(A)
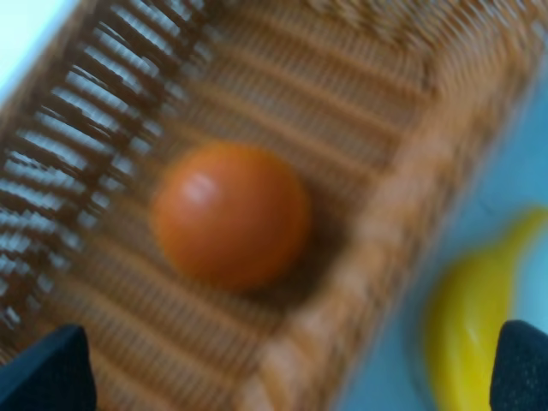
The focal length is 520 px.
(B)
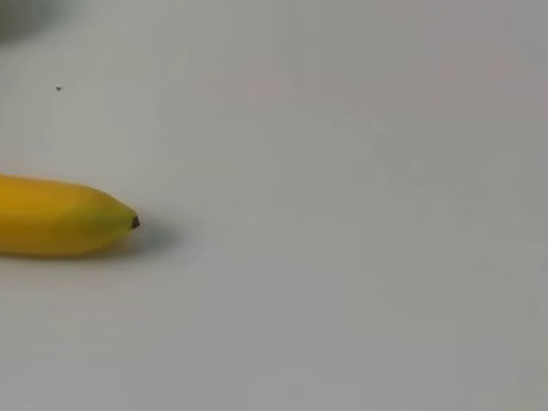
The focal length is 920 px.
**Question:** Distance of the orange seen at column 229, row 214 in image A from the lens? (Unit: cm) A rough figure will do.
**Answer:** Maybe 22 cm.

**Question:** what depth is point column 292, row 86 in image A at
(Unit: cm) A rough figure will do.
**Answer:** Its depth is about 27 cm.

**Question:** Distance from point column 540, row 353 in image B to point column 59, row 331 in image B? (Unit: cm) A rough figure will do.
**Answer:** It's about 21 cm.

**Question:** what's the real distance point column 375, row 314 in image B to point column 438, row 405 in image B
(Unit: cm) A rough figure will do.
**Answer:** Straight line: 5 cm.

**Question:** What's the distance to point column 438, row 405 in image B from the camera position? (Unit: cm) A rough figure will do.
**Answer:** It's roughly 40 cm from the lens.

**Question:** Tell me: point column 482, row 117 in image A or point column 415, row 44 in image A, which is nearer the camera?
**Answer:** Point column 482, row 117 in image A, by the look of it.

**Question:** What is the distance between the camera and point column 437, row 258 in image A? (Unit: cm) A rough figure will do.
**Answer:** Around 26 cm.

